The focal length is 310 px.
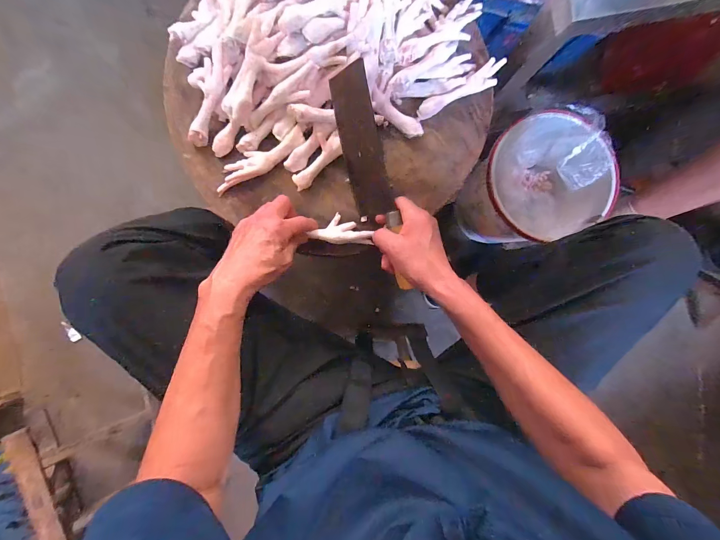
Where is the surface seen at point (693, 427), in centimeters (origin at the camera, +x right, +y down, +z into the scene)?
(106.2, 50.2, 97.5)

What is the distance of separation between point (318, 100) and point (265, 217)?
18.4cm

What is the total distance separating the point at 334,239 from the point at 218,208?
17.2cm

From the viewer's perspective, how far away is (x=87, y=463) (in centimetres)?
63.4

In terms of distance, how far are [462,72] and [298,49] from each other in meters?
0.228

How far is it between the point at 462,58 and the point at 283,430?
542 millimetres

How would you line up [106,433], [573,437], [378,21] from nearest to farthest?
[573,437], [378,21], [106,433]

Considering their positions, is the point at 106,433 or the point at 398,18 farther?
the point at 106,433

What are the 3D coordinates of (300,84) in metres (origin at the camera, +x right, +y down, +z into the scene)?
(-0.077, -0.240, 0.395)

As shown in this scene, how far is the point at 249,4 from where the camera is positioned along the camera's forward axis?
386 mm

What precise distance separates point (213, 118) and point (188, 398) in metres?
0.364

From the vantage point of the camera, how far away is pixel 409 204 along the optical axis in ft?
1.191

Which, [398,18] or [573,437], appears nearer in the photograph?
[573,437]

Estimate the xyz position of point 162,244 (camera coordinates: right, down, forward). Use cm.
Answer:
(-24.4, -3.1, 37.8)

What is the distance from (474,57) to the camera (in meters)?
0.449

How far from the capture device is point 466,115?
1.478 ft

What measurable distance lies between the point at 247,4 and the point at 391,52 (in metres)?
0.190

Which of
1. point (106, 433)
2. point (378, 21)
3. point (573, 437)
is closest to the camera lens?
point (573, 437)

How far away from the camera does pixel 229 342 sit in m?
0.330

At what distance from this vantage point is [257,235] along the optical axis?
346 mm

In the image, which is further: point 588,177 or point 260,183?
point 588,177

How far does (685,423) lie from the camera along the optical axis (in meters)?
0.991

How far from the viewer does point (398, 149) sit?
45.2 centimetres
